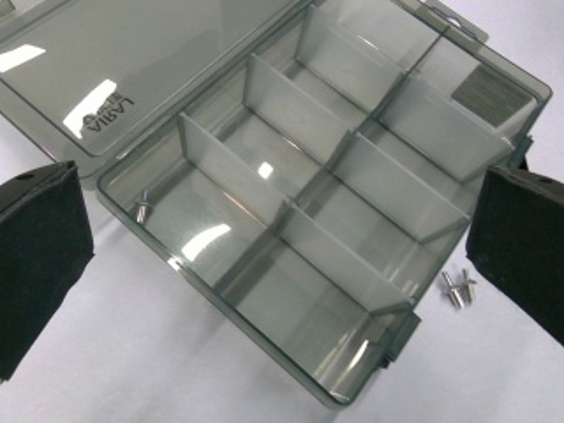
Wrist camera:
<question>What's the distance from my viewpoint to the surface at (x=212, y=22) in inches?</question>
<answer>9.4 in</answer>
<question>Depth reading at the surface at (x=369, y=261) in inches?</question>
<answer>7.9 in</answer>
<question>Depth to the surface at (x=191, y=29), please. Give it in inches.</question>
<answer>9.2 in</answer>
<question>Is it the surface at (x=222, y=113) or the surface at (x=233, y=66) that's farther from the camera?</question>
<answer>The surface at (x=222, y=113)</answer>
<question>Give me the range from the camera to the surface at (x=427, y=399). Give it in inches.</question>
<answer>7.2 in</answer>
